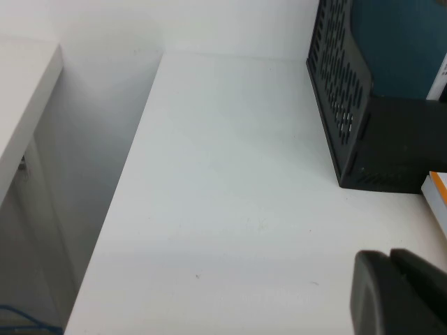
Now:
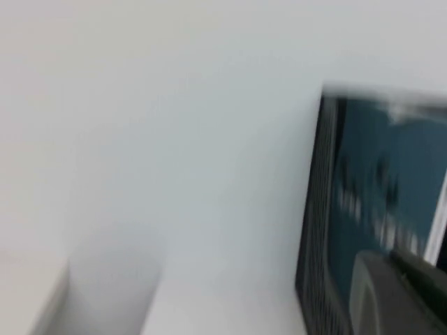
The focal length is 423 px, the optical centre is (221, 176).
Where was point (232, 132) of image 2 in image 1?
out of view
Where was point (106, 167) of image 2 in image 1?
out of view
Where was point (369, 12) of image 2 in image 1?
out of view
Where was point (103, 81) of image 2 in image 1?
out of view
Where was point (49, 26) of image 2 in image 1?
out of view
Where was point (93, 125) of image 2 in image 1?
out of view
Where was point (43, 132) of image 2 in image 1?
out of view
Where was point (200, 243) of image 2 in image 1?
[229, 19]
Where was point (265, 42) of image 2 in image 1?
out of view
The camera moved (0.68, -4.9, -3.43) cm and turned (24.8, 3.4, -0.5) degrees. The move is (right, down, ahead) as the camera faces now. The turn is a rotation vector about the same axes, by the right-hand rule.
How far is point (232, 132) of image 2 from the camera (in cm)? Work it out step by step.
In image 1: out of view, so can't triangulate
Estimated depth ≈ 52.2 cm
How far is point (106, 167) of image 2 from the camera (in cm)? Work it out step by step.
In image 1: out of view, so can't triangulate
Estimated depth ≈ 52.3 cm
